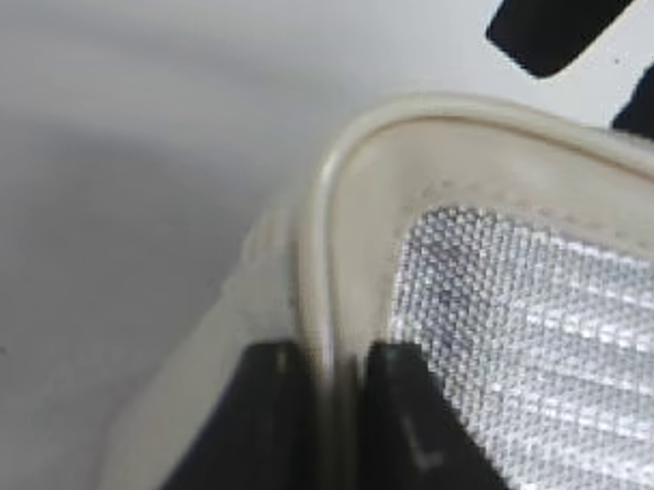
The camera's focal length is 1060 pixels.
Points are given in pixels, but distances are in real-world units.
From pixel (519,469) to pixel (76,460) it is 4.9 inches.
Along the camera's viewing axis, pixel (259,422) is 3.9 inches out.
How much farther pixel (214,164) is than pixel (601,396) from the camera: 4.5 inches.
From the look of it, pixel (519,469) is 5.9 inches from the camera.
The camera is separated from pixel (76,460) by 9.6 inches.
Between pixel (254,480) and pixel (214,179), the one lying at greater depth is pixel (214,179).
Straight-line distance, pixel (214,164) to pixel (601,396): 5.5 inches.
